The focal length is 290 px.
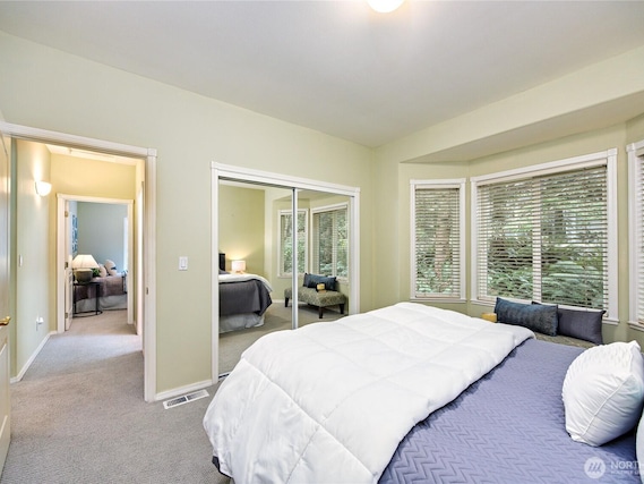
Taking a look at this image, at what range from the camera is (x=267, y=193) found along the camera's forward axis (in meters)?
3.44

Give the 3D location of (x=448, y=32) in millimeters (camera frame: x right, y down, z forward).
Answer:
(844, -1391, 1909)

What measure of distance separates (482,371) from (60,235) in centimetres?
562

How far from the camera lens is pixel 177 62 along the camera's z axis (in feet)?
7.46

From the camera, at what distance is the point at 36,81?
209cm

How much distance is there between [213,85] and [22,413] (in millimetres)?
3100

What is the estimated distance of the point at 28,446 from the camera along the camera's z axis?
1.95 meters

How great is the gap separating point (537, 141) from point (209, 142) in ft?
11.0

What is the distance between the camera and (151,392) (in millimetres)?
2477

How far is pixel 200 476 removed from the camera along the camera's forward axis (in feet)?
5.55

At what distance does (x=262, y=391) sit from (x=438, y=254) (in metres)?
3.11

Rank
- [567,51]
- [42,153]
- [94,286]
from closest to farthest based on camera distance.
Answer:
[567,51] < [42,153] < [94,286]

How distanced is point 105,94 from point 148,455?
264 centimetres

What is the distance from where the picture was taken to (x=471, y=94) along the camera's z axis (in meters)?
2.68

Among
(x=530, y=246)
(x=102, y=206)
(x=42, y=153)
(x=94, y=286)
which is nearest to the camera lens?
(x=530, y=246)

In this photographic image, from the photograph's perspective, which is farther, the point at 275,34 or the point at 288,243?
the point at 288,243

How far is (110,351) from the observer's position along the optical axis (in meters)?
3.64

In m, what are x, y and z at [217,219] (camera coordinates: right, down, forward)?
(-1.02, -0.22, 2.86)

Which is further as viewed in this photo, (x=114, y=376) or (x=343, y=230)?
(x=343, y=230)

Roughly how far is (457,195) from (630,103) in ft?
5.79

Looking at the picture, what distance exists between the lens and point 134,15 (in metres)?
1.82

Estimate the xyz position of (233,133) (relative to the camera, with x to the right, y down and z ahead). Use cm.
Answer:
(-89, -110, 295)

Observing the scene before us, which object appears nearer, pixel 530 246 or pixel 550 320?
pixel 550 320
